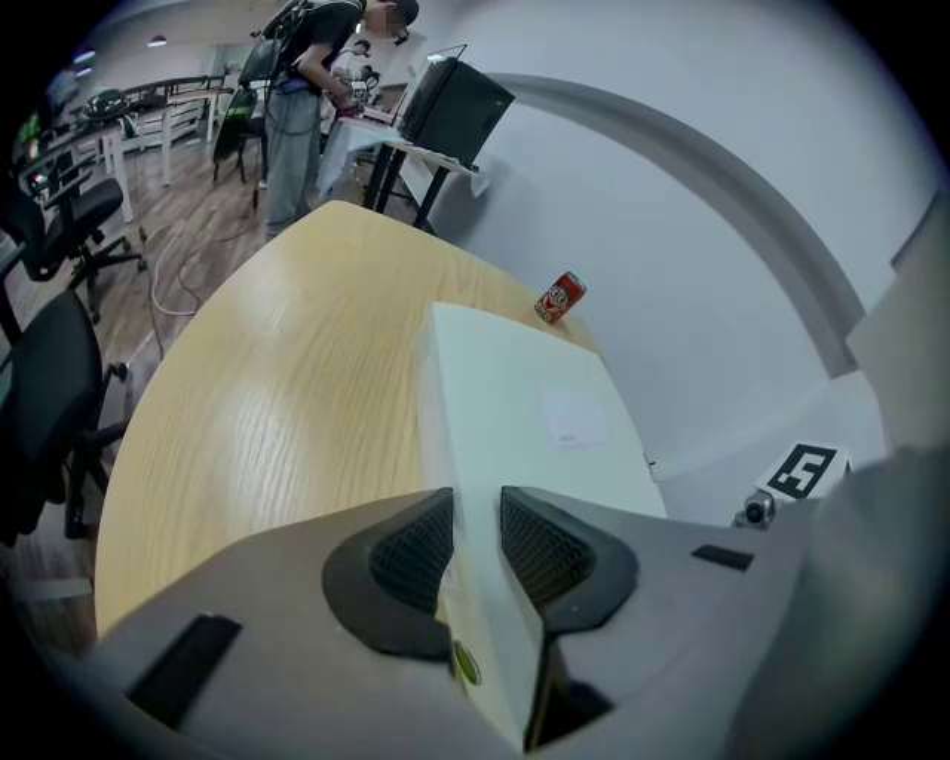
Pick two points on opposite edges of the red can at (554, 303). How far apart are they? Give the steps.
True size ≈ 9.5 cm
Endpoints: (540, 318), (579, 279)
Apparent size = √((579 − 540)² + (318 − 279)²) = 55 px
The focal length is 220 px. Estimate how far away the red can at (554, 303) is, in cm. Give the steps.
Distance from the camera = focal length × true size / apparent size = 220 × 9.5 / 55 = 38.0 cm
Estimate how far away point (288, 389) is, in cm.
13.2
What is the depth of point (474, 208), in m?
1.401
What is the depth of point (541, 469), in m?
0.130
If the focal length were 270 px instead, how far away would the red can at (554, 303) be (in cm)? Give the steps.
Distance from the camera = focal length × true size / apparent size = 270 × 9.5 / 55 = 46.6 cm
